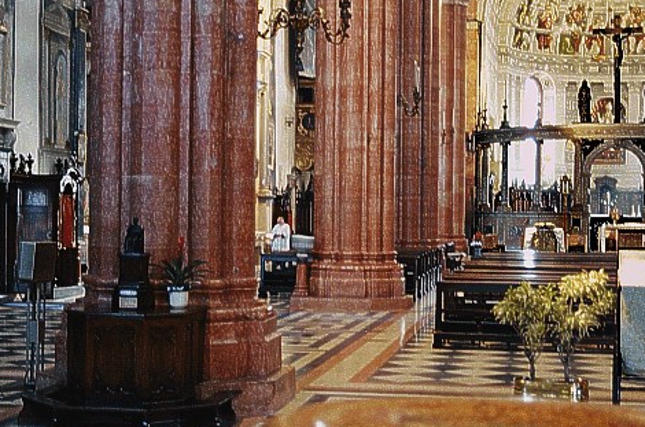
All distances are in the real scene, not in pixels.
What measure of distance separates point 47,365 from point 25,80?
1196cm

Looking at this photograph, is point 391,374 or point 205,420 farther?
point 391,374

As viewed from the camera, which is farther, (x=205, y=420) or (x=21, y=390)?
(x=21, y=390)

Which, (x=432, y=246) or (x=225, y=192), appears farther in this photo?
(x=432, y=246)

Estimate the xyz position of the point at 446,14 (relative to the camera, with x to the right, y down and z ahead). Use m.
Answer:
(3.13, -5.01, 32.13)

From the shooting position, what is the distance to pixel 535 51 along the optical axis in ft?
187

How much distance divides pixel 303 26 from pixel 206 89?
12.4 feet

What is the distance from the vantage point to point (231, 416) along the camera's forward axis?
8883 mm

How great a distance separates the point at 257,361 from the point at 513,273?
30.4 ft

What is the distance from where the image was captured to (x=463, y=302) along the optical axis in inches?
612

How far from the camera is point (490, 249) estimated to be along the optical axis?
3708cm

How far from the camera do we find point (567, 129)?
1513 inches

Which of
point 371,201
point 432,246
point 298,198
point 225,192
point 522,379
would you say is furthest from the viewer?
point 298,198

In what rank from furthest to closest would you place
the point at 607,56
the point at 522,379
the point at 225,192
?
the point at 607,56 > the point at 225,192 > the point at 522,379

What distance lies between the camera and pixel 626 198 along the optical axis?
5667 centimetres

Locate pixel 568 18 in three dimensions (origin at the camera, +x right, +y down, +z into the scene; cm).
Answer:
(1096, -867, 5674)

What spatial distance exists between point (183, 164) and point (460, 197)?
917 inches

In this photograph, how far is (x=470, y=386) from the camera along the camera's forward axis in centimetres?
1104

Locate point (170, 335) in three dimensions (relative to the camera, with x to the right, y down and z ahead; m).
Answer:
(-1.03, 0.83, 8.65)

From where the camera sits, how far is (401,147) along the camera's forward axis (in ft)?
82.7

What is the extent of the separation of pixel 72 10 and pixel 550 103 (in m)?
36.5

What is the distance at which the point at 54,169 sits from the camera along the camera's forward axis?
2382 cm

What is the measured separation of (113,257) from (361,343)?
5477 mm
